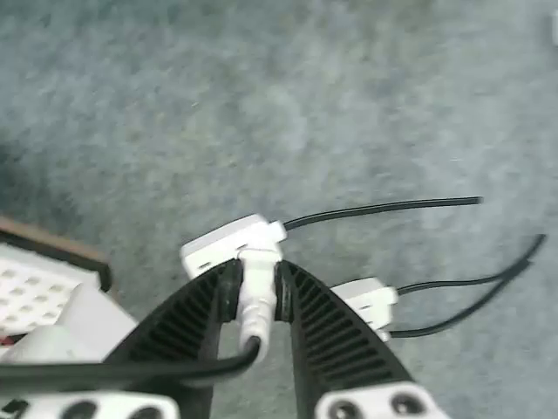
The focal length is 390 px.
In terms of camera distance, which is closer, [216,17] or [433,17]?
[216,17]

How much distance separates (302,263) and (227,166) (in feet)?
0.244

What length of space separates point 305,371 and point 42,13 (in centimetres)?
19.2

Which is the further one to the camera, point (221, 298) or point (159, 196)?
point (159, 196)

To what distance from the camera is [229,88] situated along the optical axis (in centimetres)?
20.4

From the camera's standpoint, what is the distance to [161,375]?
3.06 inches

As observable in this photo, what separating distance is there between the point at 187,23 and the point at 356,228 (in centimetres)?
14.5

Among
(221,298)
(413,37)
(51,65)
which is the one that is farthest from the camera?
(413,37)

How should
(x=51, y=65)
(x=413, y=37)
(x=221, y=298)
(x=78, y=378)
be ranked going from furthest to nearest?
(x=413, y=37) > (x=51, y=65) > (x=221, y=298) > (x=78, y=378)

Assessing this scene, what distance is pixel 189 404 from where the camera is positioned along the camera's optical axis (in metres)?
0.078

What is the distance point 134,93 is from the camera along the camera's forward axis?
0.639 feet

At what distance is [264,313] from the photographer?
0.115 meters

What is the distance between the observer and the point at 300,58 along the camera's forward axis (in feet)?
0.685

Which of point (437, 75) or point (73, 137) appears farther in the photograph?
point (437, 75)

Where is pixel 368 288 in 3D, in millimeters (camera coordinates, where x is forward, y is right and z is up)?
(243, 50, -48)

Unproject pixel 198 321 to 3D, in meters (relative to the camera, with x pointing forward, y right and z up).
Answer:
(0.100, -0.023, -0.028)

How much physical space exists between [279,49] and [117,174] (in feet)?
0.347

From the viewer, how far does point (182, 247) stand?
0.216 m

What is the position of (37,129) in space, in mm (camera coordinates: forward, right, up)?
(189, -120, 39)

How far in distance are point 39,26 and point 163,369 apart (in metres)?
0.176

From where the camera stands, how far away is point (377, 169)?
0.771ft

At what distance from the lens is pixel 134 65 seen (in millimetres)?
192

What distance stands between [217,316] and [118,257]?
4.98 inches
